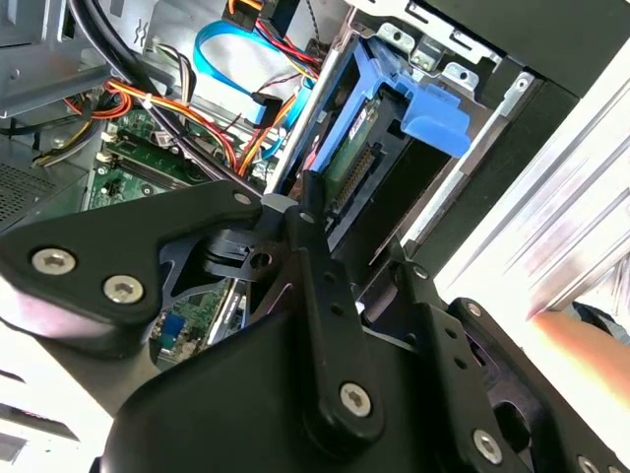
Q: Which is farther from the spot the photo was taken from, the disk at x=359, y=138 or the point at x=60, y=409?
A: The disk at x=359, y=138
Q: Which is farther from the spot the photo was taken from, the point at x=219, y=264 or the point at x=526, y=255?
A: The point at x=526, y=255
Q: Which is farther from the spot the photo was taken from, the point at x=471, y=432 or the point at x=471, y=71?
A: The point at x=471, y=71
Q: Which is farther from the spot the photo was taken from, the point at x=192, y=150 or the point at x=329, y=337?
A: The point at x=192, y=150
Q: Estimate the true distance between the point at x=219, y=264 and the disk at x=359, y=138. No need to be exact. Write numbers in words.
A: Sixty-four millimetres
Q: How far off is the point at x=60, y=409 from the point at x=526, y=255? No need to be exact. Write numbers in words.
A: Four hundred thirty-six millimetres
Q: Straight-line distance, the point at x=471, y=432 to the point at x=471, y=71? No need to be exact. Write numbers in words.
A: One hundred fifty-nine millimetres
